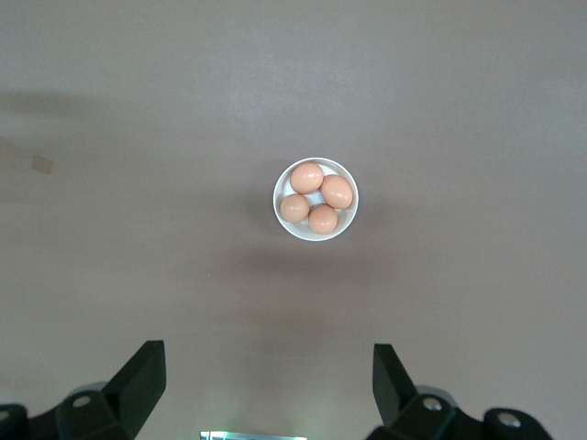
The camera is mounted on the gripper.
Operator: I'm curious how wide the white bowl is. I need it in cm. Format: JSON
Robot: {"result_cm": 12.0}
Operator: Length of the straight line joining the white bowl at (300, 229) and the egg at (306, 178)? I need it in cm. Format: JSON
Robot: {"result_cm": 7.6}
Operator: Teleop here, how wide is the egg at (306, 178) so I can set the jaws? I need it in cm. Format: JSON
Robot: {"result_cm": 4.6}
